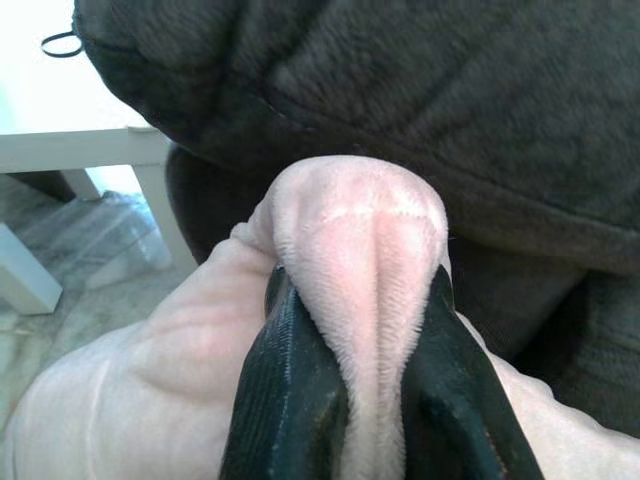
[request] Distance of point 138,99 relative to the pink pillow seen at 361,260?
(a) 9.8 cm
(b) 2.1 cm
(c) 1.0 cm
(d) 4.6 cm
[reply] a
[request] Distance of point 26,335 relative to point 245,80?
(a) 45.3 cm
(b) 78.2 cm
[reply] b
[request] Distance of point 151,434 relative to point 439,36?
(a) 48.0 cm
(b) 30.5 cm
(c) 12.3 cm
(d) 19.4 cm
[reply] c
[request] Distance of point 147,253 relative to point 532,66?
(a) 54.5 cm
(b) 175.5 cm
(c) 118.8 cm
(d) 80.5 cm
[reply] d
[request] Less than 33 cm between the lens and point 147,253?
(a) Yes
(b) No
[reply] b
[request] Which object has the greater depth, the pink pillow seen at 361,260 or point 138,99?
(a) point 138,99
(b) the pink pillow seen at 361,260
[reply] a
